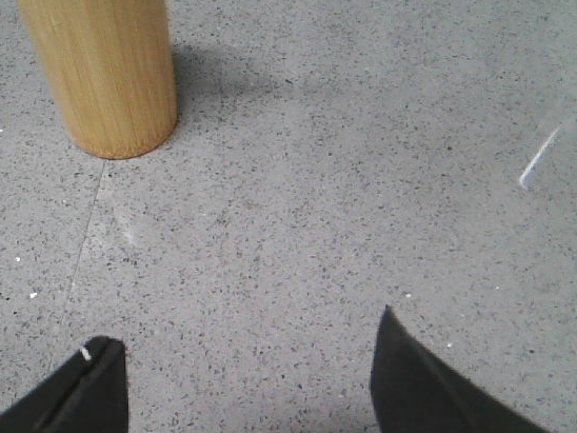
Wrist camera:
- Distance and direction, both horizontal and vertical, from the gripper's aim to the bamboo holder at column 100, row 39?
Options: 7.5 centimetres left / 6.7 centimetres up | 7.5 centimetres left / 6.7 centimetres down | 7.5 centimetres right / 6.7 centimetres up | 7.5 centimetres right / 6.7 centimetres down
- 7.5 centimetres left / 6.7 centimetres up
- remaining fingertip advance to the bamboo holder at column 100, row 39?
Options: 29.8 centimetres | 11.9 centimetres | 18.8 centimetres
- 18.8 centimetres
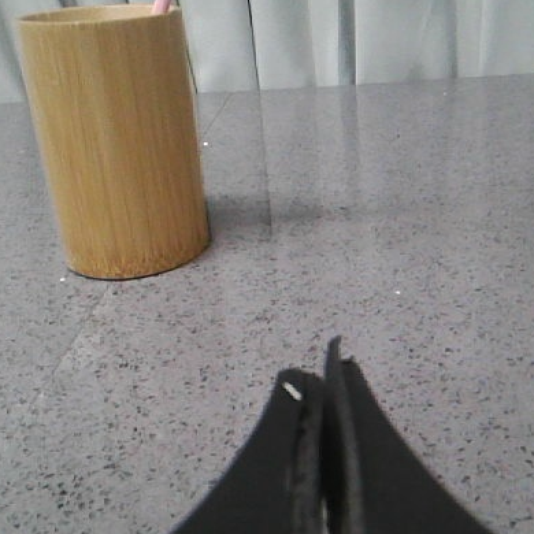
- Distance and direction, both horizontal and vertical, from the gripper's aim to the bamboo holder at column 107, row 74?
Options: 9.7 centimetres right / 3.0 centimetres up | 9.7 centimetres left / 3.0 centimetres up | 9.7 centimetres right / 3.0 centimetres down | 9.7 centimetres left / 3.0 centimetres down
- 9.7 centimetres left / 3.0 centimetres up
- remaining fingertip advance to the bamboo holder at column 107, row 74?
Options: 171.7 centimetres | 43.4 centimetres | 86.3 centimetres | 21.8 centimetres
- 21.8 centimetres
